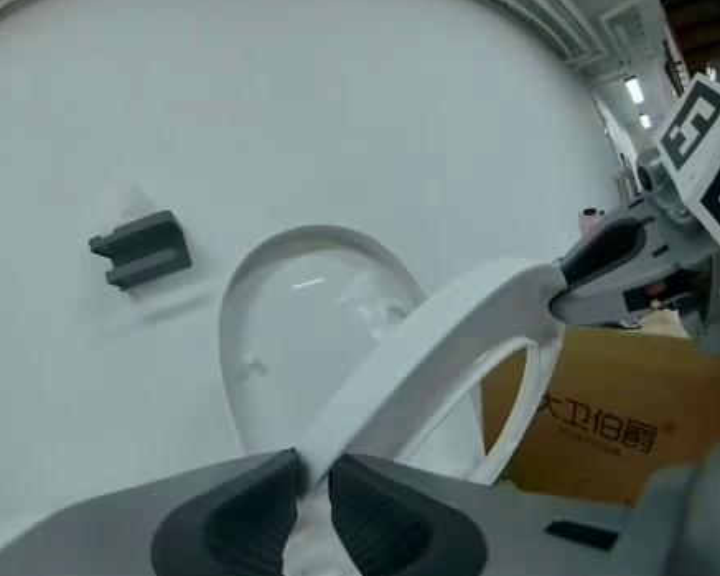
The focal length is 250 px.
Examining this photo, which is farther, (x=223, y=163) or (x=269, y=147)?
(x=269, y=147)

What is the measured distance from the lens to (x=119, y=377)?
35.1cm

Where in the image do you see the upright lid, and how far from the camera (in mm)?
(280, 321), 345 mm

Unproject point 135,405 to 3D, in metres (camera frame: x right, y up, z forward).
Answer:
(-0.480, -0.241, 0.359)

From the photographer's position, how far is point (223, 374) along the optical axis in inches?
10.26

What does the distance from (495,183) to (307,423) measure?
102.8cm

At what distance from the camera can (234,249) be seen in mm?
493

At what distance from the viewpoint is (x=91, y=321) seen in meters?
0.34

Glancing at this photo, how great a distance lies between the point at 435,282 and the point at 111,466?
39.10 inches

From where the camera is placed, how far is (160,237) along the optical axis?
0.40m

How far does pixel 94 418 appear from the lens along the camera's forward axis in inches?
12.02

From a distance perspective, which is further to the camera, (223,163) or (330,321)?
(223,163)

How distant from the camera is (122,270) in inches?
12.75

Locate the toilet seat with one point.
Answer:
[457,334]

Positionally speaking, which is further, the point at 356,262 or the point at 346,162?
the point at 346,162

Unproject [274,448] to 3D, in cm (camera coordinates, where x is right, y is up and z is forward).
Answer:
(-11.7, -22.9, 29.1)

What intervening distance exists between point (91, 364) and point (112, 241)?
283 mm

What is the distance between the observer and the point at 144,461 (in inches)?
13.55

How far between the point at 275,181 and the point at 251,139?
0.415ft
